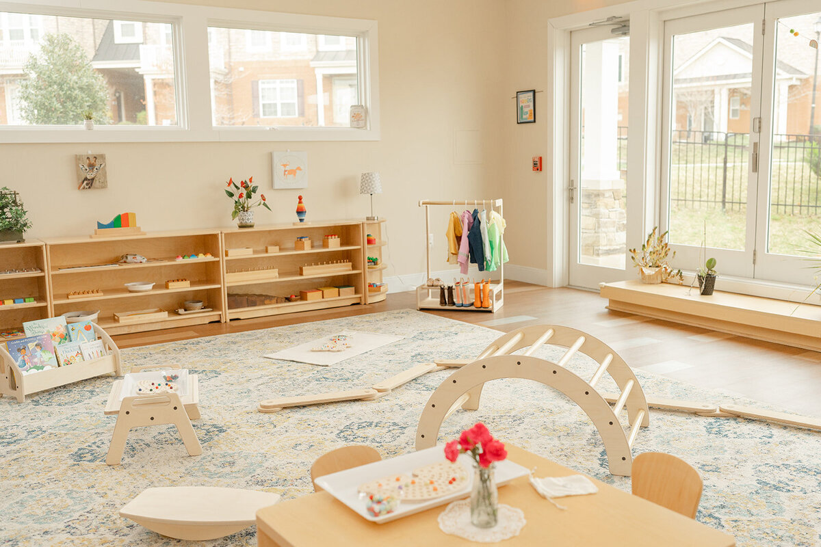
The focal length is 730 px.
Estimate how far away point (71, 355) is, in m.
4.336
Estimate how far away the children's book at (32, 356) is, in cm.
422.7
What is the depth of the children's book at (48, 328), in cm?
440.6
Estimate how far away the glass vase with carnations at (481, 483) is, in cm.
157.6
